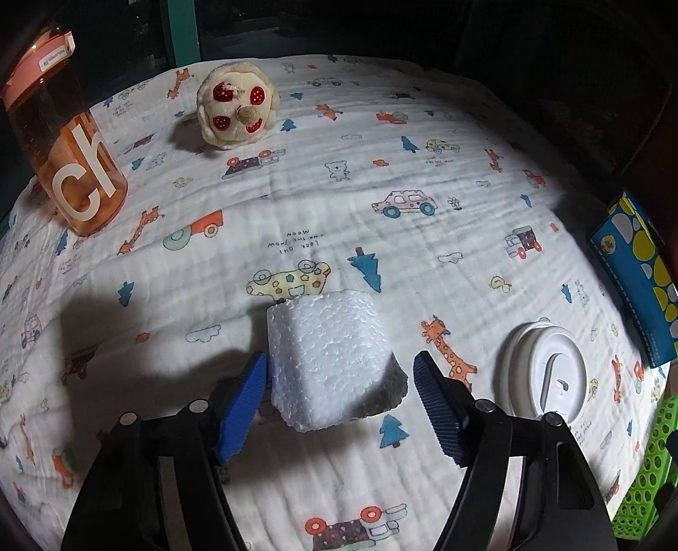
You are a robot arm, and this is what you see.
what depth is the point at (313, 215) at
about 17.6 centimetres
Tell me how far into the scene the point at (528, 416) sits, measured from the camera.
about 11.1 centimetres
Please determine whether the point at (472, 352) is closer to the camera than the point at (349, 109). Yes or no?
yes
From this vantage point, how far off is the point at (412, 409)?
about 12.5 centimetres
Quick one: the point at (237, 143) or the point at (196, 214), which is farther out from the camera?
the point at (237, 143)
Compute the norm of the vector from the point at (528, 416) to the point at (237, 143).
about 31.1 centimetres
